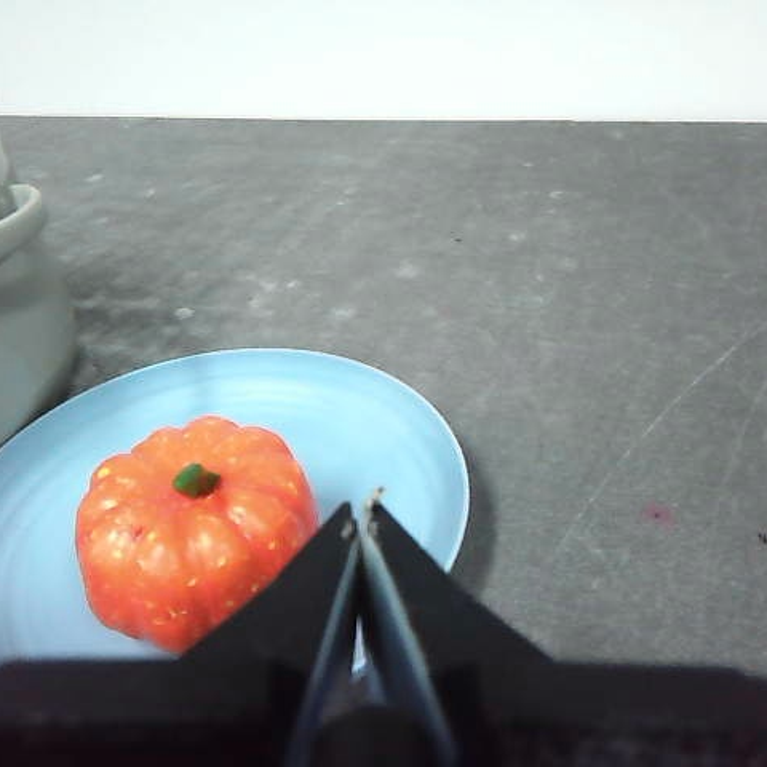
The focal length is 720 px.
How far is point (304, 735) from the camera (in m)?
0.076
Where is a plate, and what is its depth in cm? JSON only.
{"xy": [365, 422], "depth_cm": 32.7}
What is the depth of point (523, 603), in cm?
25.4
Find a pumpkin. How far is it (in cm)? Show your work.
Location: (192, 529)
Edge pixels: (87, 599), (285, 445)
Span in pixels = sqrt((285 - 87)^2 + (599 - 445)^2) = 251 px
Real span: about 7.8 cm
Distance = focal length * real span / span in pixels = 720 * 7.8 / 251 = 22.4 cm
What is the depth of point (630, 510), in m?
0.285
